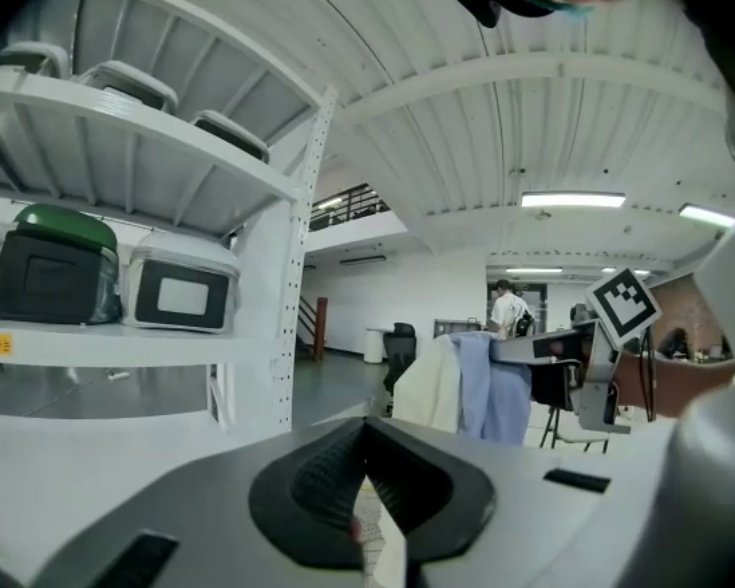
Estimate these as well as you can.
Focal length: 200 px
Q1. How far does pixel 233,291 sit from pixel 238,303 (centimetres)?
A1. 6.7

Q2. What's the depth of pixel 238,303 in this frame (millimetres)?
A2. 550

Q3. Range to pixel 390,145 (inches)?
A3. 73.5

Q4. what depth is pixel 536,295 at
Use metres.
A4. 4.667

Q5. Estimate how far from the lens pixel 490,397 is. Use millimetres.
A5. 189

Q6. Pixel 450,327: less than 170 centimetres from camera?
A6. no

